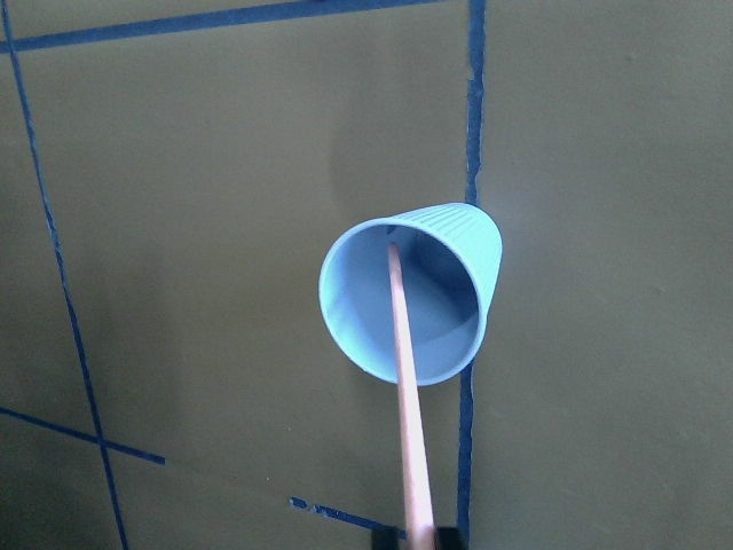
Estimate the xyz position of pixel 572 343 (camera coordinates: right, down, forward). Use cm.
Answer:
(12.6, 4.3, 32.6)

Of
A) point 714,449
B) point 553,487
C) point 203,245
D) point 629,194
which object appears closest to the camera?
point 629,194

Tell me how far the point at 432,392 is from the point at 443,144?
173mm

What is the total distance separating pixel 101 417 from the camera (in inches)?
21.97

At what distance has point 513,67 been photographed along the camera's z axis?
0.961 ft

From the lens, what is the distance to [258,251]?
15.98 inches

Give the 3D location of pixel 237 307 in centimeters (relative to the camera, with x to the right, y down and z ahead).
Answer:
(-10.6, 2.8, 43.2)

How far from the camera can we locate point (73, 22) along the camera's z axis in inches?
16.26

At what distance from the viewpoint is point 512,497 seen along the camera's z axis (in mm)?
378

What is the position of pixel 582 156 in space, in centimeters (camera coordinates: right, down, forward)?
(11.8, -6.5, 29.3)

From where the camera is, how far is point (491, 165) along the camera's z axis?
31.4 cm

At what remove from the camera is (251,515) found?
0.50m

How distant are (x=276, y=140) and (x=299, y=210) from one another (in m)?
0.05

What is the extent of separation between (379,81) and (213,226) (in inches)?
6.96

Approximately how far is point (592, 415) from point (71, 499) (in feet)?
2.00

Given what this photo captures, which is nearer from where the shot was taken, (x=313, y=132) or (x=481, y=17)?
(x=481, y=17)

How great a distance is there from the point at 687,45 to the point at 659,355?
167 mm

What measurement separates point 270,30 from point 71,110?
21.0 cm

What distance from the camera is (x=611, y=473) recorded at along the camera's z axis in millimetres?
341

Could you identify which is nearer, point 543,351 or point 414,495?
point 414,495

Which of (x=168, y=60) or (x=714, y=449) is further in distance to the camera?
(x=168, y=60)

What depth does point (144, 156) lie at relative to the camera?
1.392 ft

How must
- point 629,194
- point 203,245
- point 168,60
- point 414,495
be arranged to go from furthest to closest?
point 203,245 → point 168,60 → point 629,194 → point 414,495
